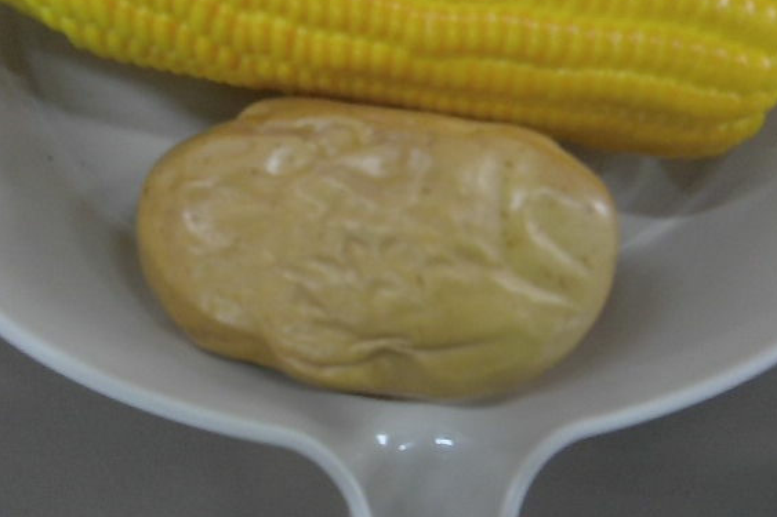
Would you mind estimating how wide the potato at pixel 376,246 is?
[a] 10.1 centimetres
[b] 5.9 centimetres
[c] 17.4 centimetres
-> [b]
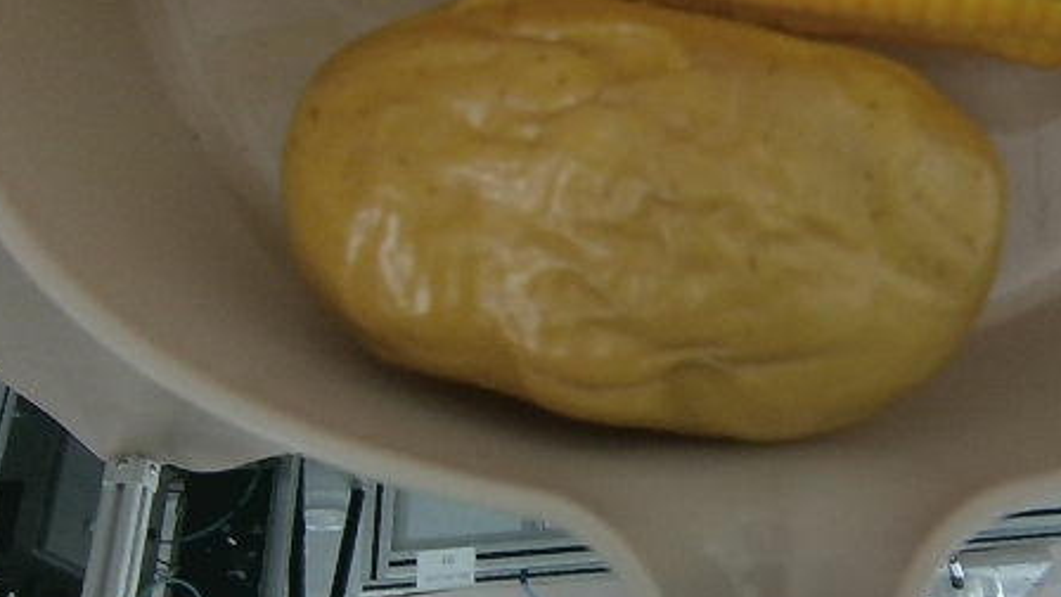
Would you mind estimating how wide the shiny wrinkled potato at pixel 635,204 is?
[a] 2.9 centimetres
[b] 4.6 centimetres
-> [b]
